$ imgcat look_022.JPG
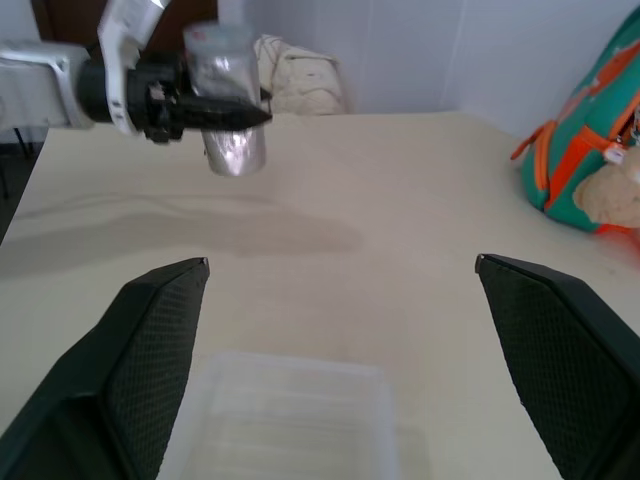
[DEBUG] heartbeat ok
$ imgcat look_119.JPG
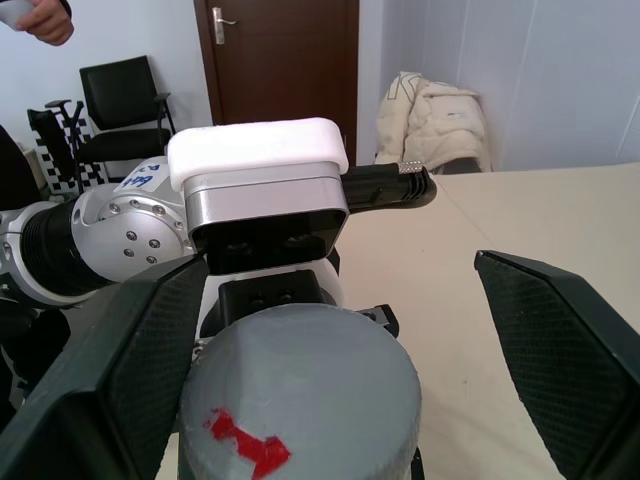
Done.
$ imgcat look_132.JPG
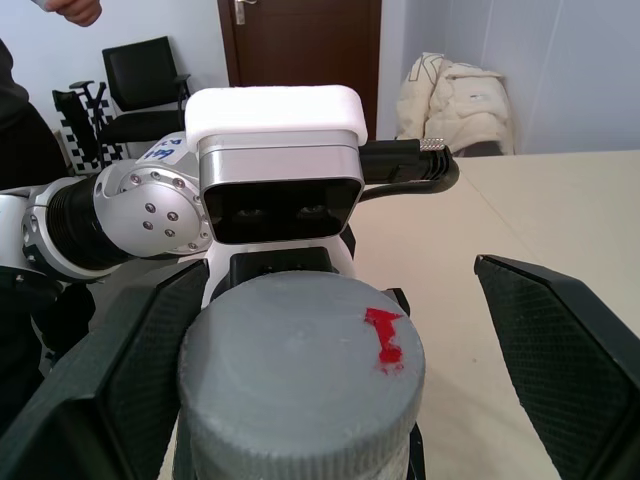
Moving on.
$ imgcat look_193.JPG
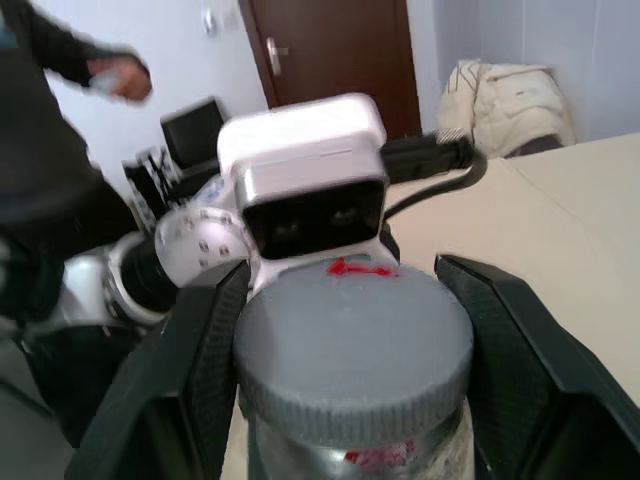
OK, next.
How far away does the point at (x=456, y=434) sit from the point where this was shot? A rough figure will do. 0.08 meters
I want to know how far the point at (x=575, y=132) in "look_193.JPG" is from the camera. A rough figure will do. 1.04 meters
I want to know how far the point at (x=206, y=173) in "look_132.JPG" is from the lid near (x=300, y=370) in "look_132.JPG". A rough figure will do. 0.05 meters
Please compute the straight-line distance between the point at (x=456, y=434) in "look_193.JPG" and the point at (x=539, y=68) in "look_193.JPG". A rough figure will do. 1.26 meters
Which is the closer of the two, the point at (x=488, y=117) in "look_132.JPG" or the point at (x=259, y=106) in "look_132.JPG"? the point at (x=259, y=106) in "look_132.JPG"
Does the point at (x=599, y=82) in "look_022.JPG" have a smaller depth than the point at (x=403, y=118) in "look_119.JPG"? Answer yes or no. yes
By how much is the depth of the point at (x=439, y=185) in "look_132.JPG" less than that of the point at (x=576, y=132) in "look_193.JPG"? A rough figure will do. 0.92 meters
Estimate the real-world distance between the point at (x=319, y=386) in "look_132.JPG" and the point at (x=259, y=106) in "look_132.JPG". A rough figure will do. 0.06 meters
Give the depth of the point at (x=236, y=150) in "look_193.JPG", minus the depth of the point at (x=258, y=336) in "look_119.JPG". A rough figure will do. 0.02 meters
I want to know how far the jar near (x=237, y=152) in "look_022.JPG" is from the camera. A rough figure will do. 0.33 meters
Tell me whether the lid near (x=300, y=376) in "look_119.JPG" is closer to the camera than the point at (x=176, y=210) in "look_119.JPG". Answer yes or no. yes
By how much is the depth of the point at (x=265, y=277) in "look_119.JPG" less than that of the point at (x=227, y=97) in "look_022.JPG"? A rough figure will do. 0.16 meters
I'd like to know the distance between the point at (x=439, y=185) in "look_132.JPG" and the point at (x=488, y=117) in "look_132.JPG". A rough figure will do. 1.06 meters
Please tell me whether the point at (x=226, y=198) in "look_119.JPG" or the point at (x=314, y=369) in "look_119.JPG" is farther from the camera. the point at (x=226, y=198) in "look_119.JPG"
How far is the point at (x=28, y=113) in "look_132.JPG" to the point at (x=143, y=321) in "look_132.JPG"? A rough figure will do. 0.99 meters
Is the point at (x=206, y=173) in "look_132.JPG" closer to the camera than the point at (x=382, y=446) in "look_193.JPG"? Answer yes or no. no
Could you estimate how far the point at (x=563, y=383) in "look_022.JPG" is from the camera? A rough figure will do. 0.07 meters
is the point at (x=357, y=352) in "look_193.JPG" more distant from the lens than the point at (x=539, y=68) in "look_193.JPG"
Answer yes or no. no
